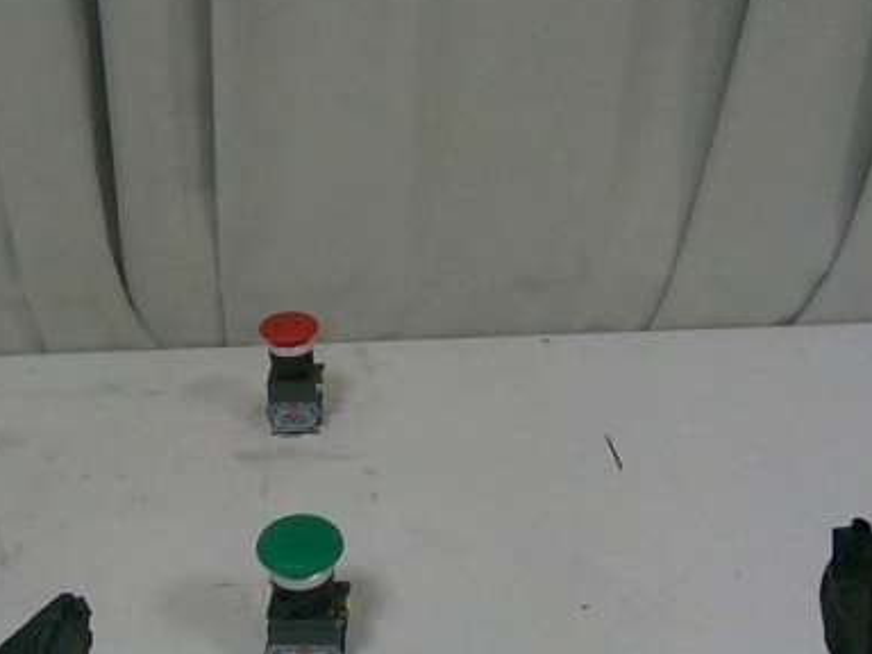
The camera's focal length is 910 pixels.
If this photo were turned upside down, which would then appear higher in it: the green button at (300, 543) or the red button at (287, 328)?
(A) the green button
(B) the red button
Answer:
(A) the green button
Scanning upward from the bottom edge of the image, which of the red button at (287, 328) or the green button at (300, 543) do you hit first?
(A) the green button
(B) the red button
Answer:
(A) the green button
